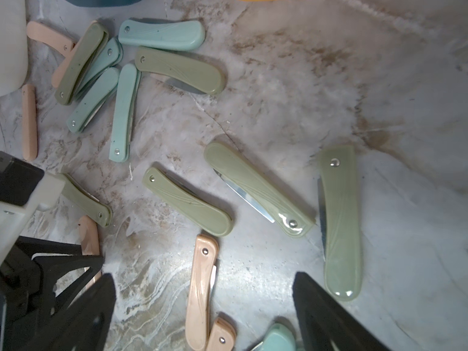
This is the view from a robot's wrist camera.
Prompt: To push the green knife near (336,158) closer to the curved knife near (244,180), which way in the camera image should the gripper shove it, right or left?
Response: Left.

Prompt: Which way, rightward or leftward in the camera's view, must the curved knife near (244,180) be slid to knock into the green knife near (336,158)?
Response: Rightward.

